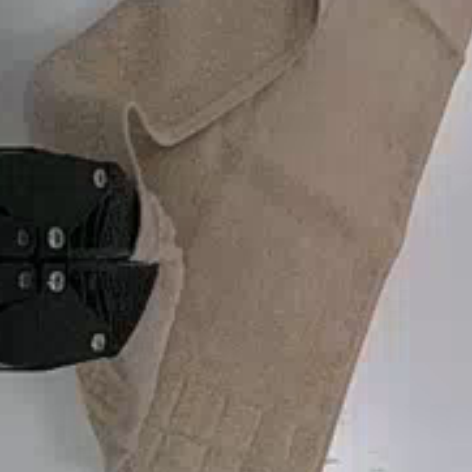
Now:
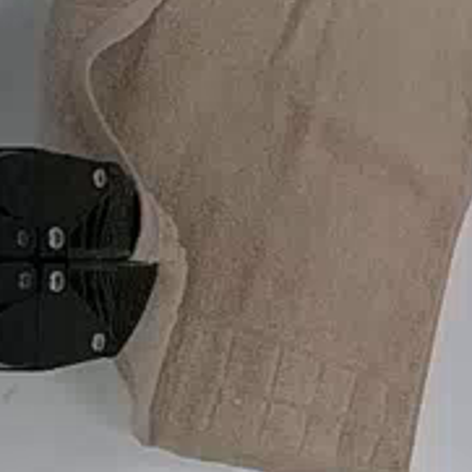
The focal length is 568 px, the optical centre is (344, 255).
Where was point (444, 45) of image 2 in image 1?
[418, 1]
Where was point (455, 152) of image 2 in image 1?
[431, 97]
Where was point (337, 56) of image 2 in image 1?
[327, 13]
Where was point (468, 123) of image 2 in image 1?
[441, 72]
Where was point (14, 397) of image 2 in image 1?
hidden
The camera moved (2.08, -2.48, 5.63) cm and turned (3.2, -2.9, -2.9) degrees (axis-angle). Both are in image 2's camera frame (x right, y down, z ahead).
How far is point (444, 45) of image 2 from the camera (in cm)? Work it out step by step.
Match in image 1: (418, 1)
Lens distortion: small
With the camera's turn undone = (418, 1) rotated by (-3.2, 2.9, 2.9) degrees = (457, 41)
Parallax in x = 457 − 444 = 13 px
Pixels from centre = 457 − 344 = 113 px
Depth = (focal length × move right − pixels from centre × move ahead) ÷ parallax = (568 × 2.08 − 113 × 5.63) ÷ 13 = (1181.44 − 636.19) ÷ 13 = 545.25 ÷ 13 = 41.9 cm
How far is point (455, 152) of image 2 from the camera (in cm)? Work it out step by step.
Match in image 1: (431, 97)
Lens distortion: small
With the camera's turn undone = (431, 97) rotated by (-3.2, 2.9, 2.9) degrees = (466, 135)
Parallax in y = 135 − 152 = -17 px
Pixels from centre = 135 − 255 = -120 px
Depth = (focal length × move down − pixels from centre × move ahead) ÷ parallax = (568 × (-2.48) − (-120) × 5.63) ÷ (-17) = (-1408.64 − (-675.6)) ÷ (-17) = -733.04 ÷ (-17) = 43.1 cm
